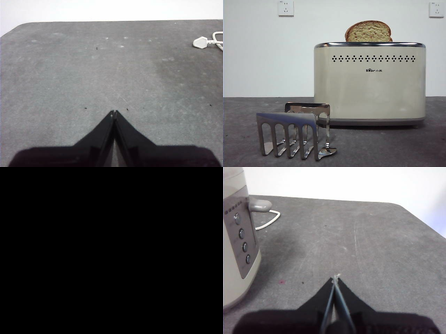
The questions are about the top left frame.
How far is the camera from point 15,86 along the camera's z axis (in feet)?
1.068

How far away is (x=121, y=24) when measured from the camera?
2.127ft

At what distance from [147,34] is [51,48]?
32.2 centimetres

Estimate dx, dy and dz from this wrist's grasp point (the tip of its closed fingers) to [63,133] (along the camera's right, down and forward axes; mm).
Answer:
(-77, 44, 113)

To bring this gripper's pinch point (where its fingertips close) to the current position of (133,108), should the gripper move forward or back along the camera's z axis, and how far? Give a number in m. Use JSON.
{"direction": "forward", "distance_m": 0.150}

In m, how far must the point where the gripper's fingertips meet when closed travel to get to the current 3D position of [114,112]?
0.007

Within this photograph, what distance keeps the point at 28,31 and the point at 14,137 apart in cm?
49.1

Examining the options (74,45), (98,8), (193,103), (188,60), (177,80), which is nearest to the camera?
(193,103)

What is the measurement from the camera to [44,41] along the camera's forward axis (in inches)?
20.34

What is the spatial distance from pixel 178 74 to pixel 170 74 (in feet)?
0.065

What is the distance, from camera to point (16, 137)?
231 millimetres

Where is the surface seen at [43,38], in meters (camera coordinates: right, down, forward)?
(-0.238, -0.151, 0.534)

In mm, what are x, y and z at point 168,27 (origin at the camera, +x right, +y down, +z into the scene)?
(212, -221, 618)

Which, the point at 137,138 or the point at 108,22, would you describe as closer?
the point at 137,138

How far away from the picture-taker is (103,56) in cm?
43.0

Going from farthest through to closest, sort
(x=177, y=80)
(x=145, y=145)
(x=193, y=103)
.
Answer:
(x=177, y=80) > (x=193, y=103) > (x=145, y=145)

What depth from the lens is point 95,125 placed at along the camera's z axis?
0.246m

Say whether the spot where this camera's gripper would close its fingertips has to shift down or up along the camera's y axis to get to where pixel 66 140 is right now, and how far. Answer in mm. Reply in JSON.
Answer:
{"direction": "down", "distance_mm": 51}

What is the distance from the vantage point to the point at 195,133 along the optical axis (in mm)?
233

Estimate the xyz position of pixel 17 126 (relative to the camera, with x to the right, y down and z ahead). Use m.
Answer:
(-0.149, 0.066, 0.246)

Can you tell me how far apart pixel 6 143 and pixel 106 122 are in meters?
0.196

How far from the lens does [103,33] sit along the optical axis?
0.569 meters

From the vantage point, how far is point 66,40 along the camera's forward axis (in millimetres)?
521

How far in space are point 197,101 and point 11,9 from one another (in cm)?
75.4

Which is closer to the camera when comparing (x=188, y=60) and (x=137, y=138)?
(x=137, y=138)

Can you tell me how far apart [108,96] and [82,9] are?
0.504 metres

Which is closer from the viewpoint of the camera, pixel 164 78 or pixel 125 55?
pixel 164 78
